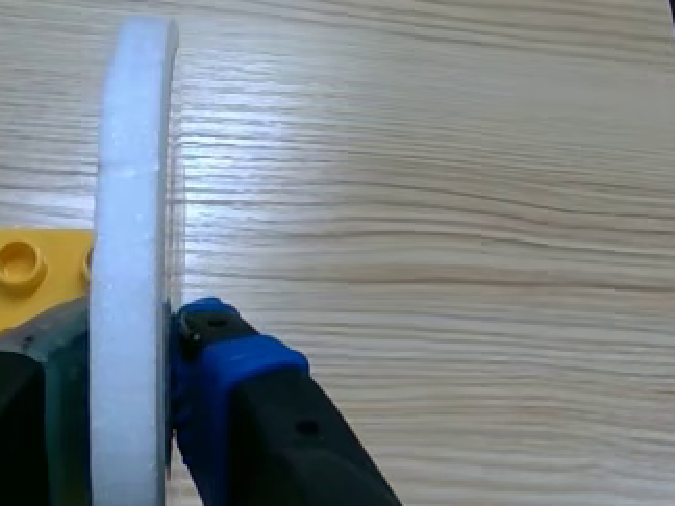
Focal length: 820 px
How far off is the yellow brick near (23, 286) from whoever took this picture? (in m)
Maybe 0.137 meters.

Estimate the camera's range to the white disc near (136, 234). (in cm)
Maybe 8.7 centimeters.

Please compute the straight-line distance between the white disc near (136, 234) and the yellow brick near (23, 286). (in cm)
Just about 6.1 centimeters.

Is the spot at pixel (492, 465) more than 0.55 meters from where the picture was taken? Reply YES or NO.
NO.

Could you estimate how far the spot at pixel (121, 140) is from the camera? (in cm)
Around 9.1 centimeters.

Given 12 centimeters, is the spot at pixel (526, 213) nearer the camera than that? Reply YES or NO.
NO.

